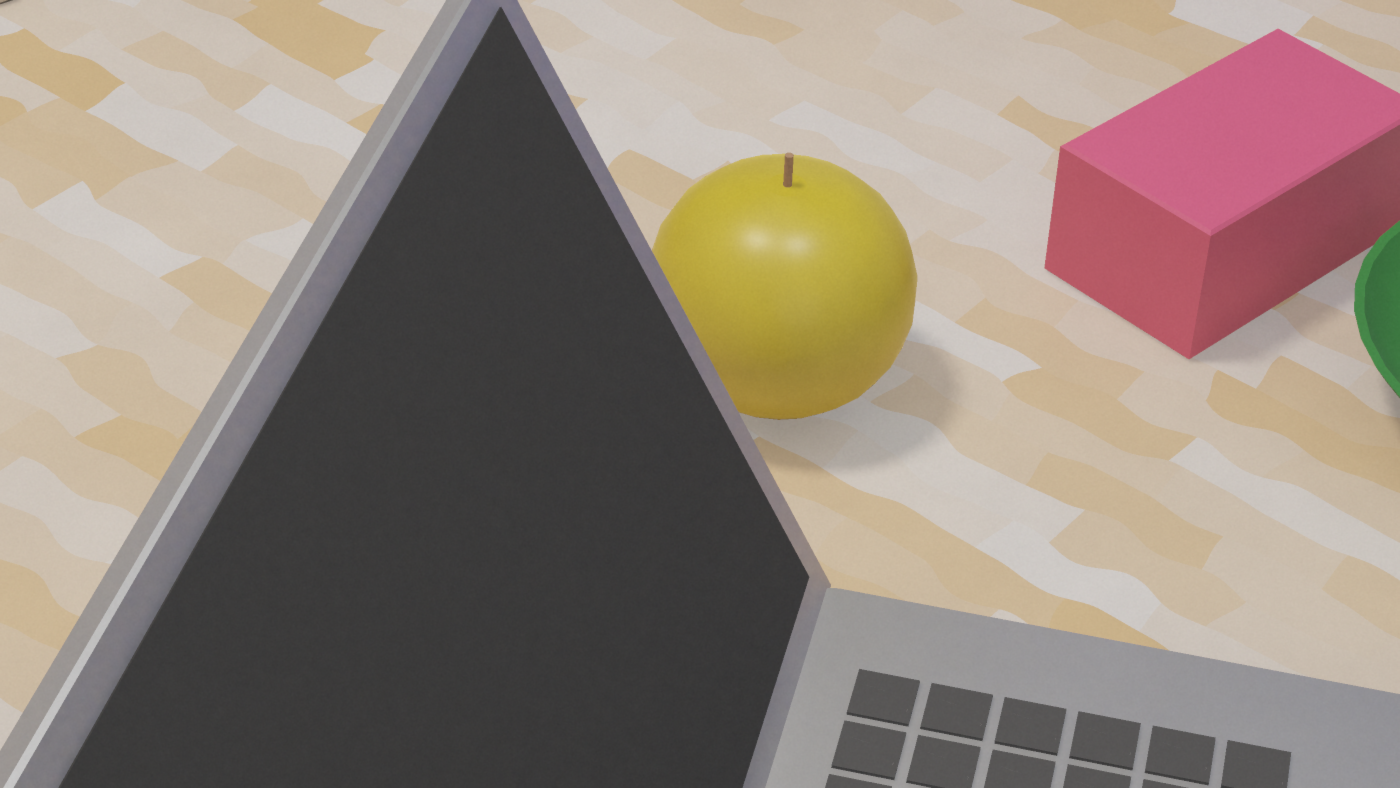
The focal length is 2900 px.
Prompt: What's the camera depth reading for the spot at (1113, 459)?
Response: 83.5 centimetres.

Prompt: Let me know the depth of the block located at (1227, 191).
Response: 85.6 centimetres.

Prompt: which is nearer, the spot at (1253, 667) or the spot at (501, 459)
Response: The spot at (501, 459).

Prompt: What's the distance to the spot at (898, 191) from the camera position?
Response: 93.4 centimetres.

Prompt: The spot at (893, 505) — depth?
Response: 81.7 centimetres.

Prompt: In this image, is the spot at (1006, 687) over 30 centimetres away from the camera? Write 1 for yes and 0 for no.
Response: 1

